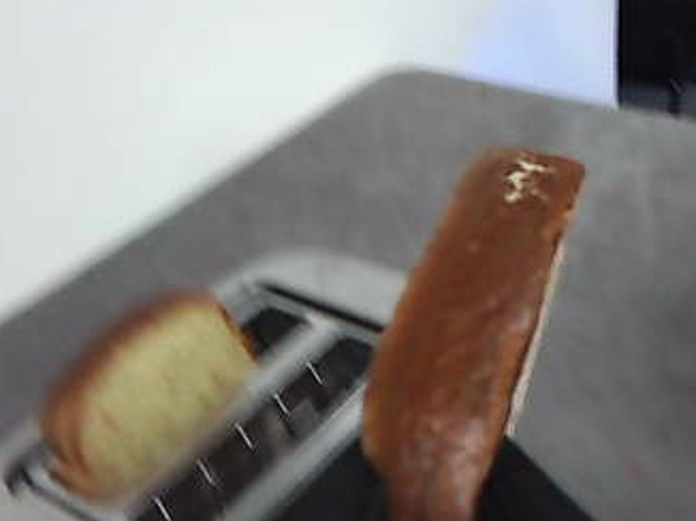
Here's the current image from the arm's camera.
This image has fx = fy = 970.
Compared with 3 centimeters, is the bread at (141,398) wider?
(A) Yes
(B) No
(A) Yes
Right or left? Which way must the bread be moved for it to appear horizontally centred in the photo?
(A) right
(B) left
(A) right
